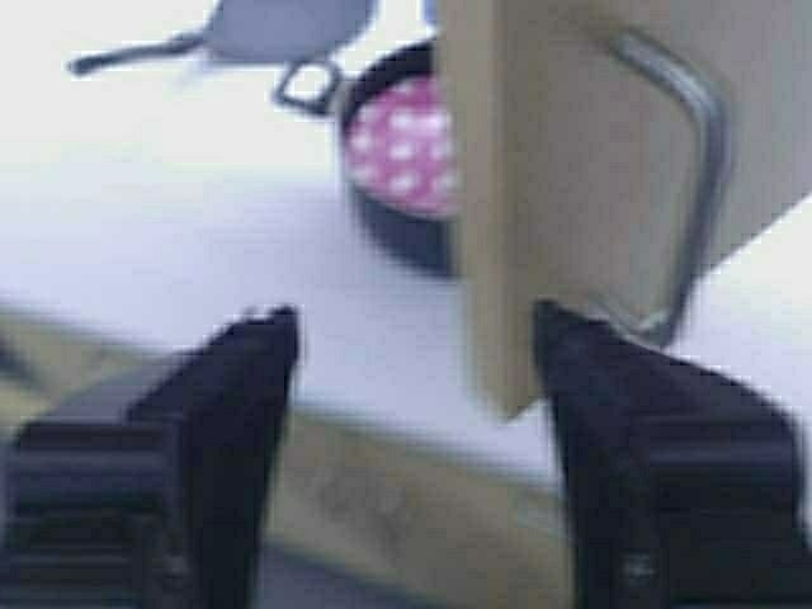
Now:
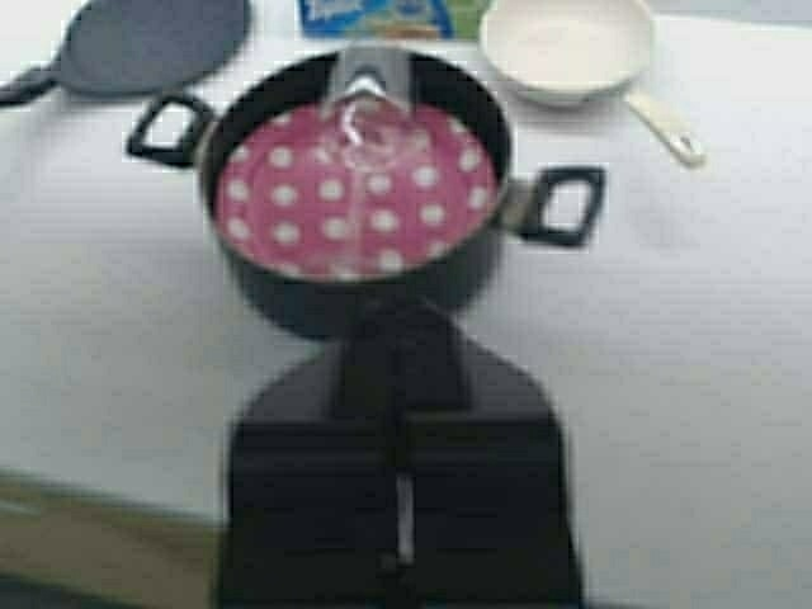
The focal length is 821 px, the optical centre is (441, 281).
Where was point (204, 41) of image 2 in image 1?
[335, 20]
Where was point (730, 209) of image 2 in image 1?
out of view
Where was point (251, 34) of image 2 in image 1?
[377, 18]
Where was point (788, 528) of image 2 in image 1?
out of view
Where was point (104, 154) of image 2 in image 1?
[242, 109]
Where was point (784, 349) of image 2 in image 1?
out of view
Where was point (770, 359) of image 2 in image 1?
out of view
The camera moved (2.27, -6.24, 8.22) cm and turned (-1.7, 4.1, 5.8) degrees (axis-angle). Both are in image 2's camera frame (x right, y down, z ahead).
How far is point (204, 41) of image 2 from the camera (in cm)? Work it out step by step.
Same point in image 1: (335, 20)
Lens distortion: small
Corrected for the turn = (335, 20) rotated by (1.7, -4.1, -5.8) degrees = (246, 5)
Disparity in x = 246 - 204 = 42 px
Pixels from centre = 246 - 441 = -195 px
Depth = (focal length · move right - pixels from centre · move ahead) / disparity = (821 · 2.27 - (-195) · 8.22) / 42 = (1863.67 - (-1602.9)) / 42 = 3466.57 / 42 = 82.5 cm
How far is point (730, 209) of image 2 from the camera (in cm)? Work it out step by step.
Same point in image 1: out of view, so can't triangulate
Depth by eye ≈ 68.1 cm
